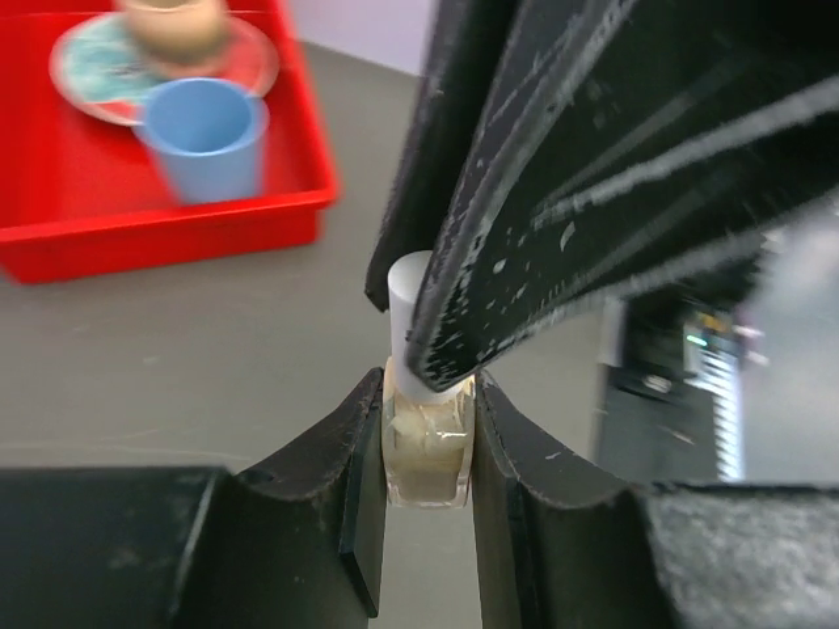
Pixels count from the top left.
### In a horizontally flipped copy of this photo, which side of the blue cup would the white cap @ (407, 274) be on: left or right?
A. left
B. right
A

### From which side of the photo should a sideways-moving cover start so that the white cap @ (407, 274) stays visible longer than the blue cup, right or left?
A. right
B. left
B

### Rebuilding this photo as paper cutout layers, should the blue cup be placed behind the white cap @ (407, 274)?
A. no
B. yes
B

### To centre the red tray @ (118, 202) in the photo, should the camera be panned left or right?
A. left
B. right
A

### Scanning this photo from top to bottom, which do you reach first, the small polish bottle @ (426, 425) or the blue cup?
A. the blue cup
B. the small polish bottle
A

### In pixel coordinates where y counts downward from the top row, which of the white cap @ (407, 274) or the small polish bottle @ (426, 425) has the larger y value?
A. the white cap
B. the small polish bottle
B

